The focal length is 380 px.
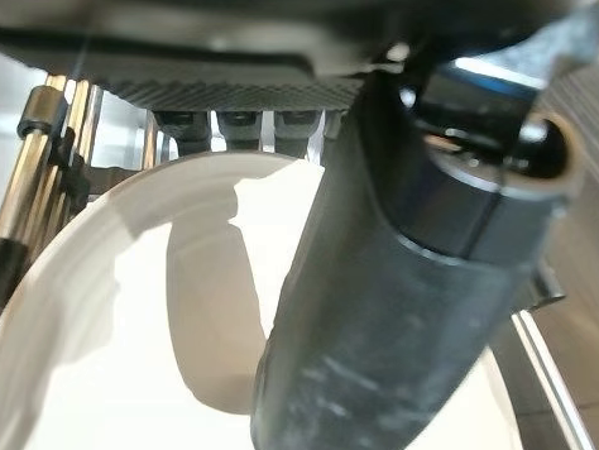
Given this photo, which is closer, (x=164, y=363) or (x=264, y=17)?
(x=264, y=17)

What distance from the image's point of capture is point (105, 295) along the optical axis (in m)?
0.126

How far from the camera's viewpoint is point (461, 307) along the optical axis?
5.4cm

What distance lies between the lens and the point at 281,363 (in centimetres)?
7.6

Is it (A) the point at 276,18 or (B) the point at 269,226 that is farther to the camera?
(B) the point at 269,226

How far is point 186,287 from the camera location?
0.142 metres

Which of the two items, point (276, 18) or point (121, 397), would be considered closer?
point (276, 18)

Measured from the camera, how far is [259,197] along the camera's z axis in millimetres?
148

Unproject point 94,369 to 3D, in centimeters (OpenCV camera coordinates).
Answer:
(-6.6, 4.6, 12.2)

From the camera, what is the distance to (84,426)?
0.117m

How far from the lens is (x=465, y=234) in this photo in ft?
0.160

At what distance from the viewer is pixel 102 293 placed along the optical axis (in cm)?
12.5

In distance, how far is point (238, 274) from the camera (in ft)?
0.489

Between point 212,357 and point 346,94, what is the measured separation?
0.109m

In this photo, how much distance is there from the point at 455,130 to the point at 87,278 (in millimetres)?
117

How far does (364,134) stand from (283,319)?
0.128 ft

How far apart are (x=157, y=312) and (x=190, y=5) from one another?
0.369 feet

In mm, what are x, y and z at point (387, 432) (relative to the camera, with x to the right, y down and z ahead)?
(16, 37, 71)

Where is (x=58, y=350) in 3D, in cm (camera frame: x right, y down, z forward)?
(-7.4, 3.9, 11.6)

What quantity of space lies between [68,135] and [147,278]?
0.231 feet

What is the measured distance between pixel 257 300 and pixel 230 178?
4.8 cm
